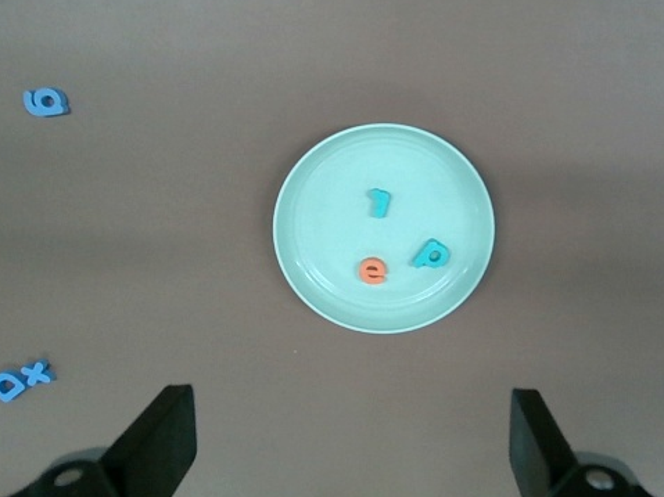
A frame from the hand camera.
Input: Tell me whether the jaws would still fall short of the green plate @ [383, 229] once pushed 50cm along their axis. Write 1 for yes and 0 for no.
Output: 0
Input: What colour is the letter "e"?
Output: Orange
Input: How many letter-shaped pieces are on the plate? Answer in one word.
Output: Three
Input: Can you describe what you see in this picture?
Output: A round turquoise plate holding a few small letter-shaped pieces sits on a plain greyish-brown surface, with more blue letter pieces off to the left and two dark gripper fingers at the bottom.
Input: The gripper needs to line up with the green plate @ [383, 229]; what side-to-side move does that take (cm)?
Output: 0.5cm to the right
